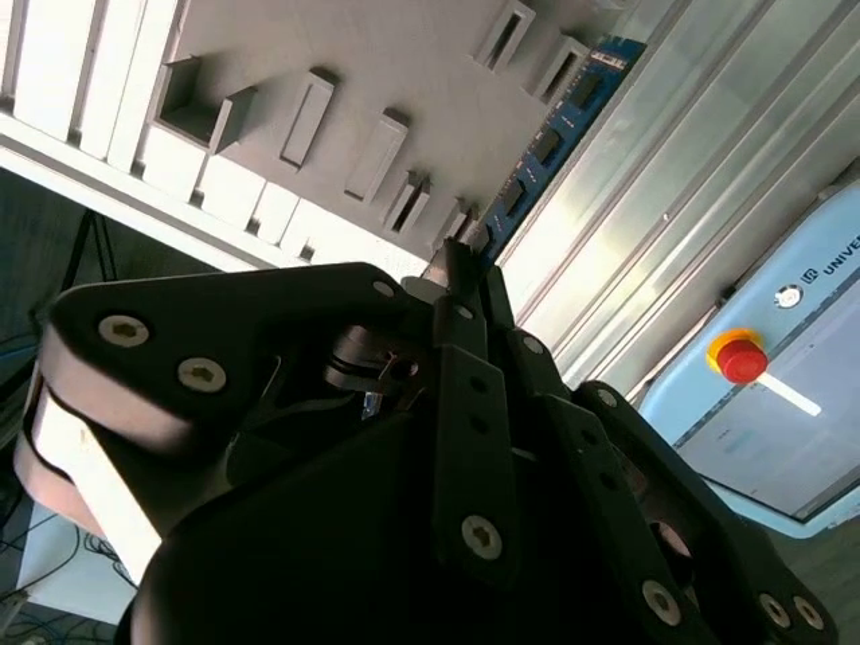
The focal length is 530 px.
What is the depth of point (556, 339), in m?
0.40
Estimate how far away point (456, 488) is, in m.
0.07
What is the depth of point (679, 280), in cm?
37.5
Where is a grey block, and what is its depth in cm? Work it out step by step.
Pixel: (386, 140)
Opposite edges: (354, 198), (400, 116)
Size in the image = √((400 - 354)² + (198 - 116)²) = 94 px
True size ≈ 5.6 cm
Distance from the camera = focal length × true size / size in the image = 530 × 5.6 / 94 = 31.6 cm
